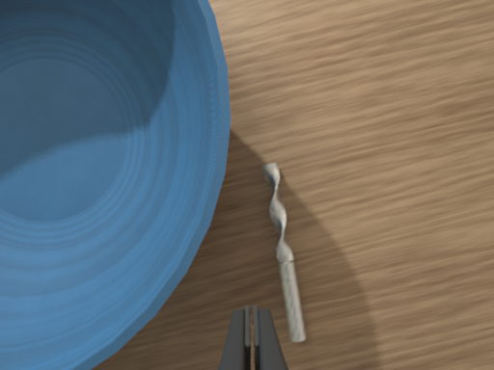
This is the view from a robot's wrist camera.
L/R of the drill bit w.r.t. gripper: right
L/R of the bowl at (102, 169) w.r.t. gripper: left
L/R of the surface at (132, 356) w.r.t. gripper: left
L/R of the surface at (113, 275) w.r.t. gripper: left
